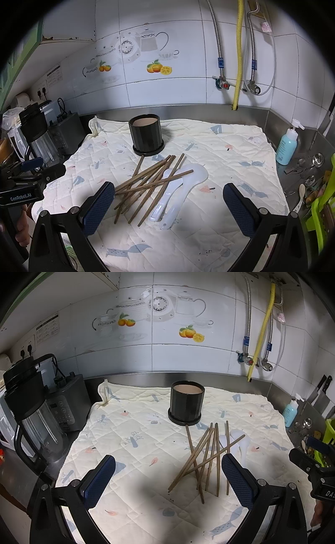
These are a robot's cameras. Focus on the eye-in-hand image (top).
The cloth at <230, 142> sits 43.0 centimeters from the camera.
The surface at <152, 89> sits 48.8 centimeters from the camera.
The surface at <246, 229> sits 5.9 centimeters from the camera.
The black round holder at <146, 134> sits 38.2 centimeters from the camera.
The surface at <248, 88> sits 39.6 centimeters from the camera.
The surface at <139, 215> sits 24.6 centimeters from the camera.
